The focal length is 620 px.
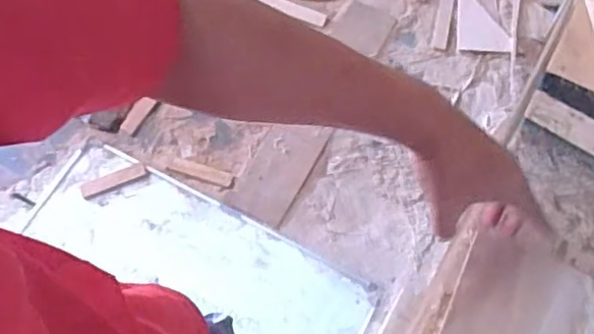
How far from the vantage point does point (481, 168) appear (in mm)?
487

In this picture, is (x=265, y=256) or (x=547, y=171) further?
(x=265, y=256)

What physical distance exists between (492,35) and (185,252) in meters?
0.923

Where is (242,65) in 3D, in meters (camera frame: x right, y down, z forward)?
(-0.036, -0.068, 0.415)

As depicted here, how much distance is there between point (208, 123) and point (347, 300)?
1.744ft

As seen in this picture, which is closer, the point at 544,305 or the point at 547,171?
the point at 544,305

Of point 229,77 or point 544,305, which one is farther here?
point 544,305

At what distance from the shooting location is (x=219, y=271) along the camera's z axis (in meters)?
1.418

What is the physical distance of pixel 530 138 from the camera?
2.092 ft

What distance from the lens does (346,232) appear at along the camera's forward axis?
1420mm

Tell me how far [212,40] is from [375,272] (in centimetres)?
105.2

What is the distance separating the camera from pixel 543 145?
2.075 ft

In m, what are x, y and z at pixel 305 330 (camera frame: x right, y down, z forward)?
(0.020, 0.352, 1.358)

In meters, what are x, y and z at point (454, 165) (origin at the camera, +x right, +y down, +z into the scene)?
(0.127, -0.001, 0.491)

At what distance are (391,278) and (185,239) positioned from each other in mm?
474

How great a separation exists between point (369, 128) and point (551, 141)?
0.276m

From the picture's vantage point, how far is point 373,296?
4.499ft

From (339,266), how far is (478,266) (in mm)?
854

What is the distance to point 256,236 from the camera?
1432 millimetres

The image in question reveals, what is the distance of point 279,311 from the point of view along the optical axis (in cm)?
137.2

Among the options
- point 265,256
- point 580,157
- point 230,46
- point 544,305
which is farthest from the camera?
point 265,256

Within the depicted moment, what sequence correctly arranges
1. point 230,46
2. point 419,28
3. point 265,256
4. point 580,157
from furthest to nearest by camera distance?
point 419,28 > point 265,256 > point 580,157 > point 230,46

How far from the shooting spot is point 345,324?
53.55 inches
